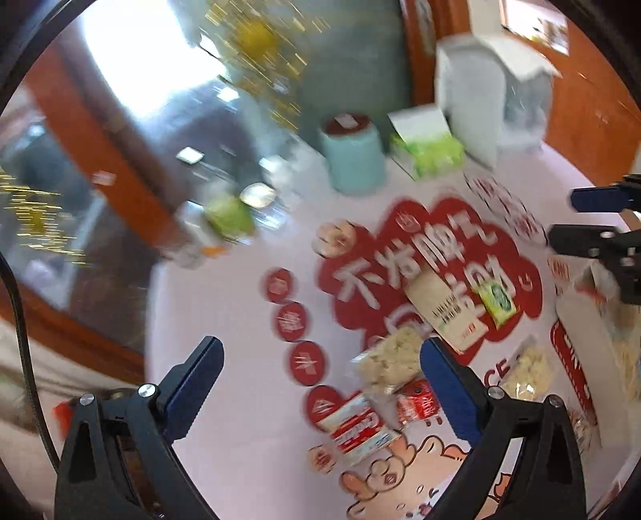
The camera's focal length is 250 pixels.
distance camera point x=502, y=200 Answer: It's roughly 35.6 cm from the lens.
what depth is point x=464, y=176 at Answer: Approximately 40.8 cm.
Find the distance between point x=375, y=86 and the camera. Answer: That's 38.9 cm.
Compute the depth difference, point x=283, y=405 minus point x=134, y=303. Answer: -62.6 cm.
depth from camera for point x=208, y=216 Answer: The camera is 38.1 cm from point x=208, y=216.
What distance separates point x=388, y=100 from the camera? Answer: Around 42.2 cm.
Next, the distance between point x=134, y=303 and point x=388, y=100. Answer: Roughly 123.3 cm.
